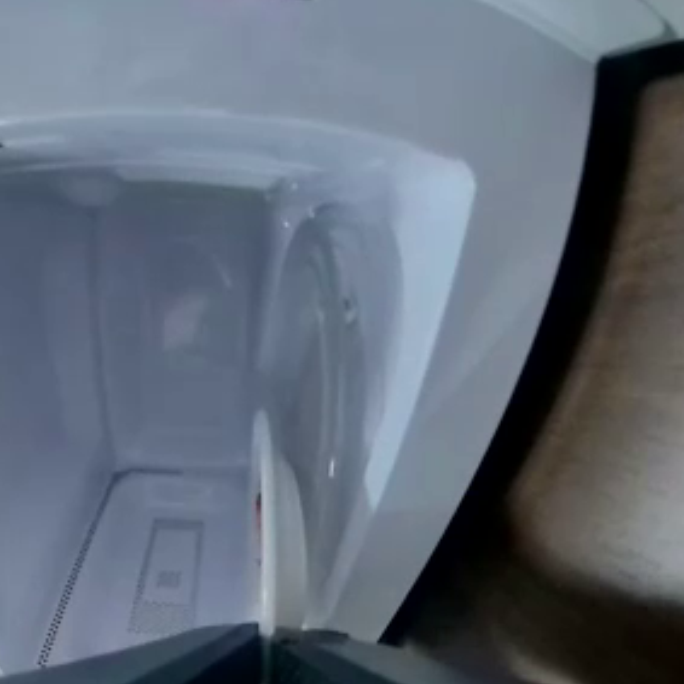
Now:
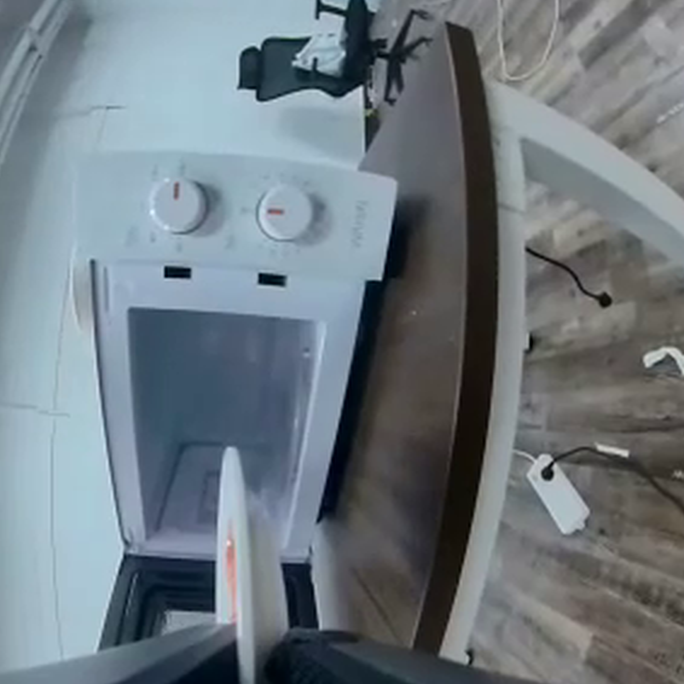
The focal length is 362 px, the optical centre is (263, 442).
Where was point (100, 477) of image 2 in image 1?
hidden
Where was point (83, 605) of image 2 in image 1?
hidden
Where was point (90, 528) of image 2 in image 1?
hidden
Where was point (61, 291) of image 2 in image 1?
hidden
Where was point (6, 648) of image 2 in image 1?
out of view
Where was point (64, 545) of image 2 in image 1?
hidden
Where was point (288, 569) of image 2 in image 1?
out of view
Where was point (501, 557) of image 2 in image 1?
hidden
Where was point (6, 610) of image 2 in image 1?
out of view
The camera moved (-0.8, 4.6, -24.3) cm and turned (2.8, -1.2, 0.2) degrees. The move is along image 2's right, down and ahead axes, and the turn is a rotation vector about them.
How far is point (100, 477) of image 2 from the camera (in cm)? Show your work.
In image 1: hidden, so can't triangulate
Depth ≈ 225.8 cm
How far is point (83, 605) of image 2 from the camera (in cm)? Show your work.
In image 1: hidden, so can't triangulate
Depth ≈ 230.3 cm
